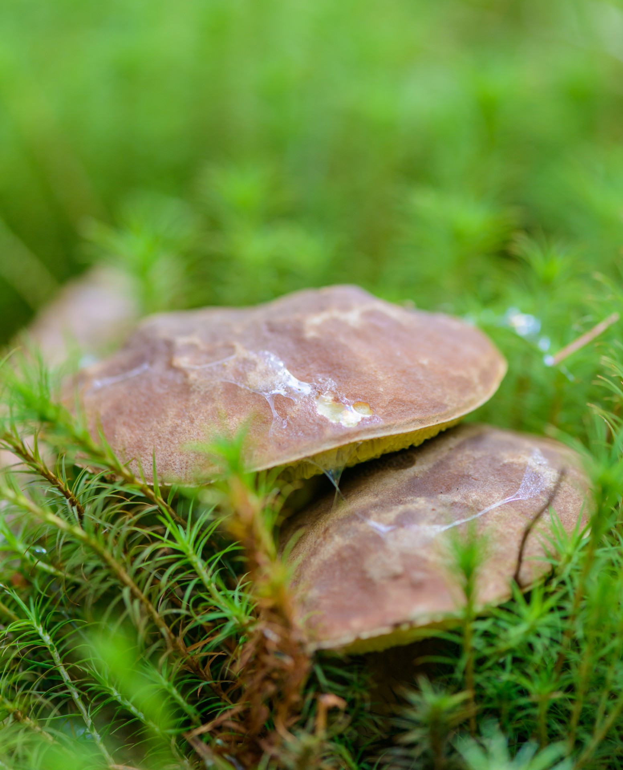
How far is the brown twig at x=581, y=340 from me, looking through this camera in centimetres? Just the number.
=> 18.0
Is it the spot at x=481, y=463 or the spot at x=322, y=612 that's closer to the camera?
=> spot at x=322, y=612
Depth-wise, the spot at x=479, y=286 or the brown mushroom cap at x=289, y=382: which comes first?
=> brown mushroom cap at x=289, y=382
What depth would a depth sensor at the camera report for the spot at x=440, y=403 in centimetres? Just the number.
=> 15.1
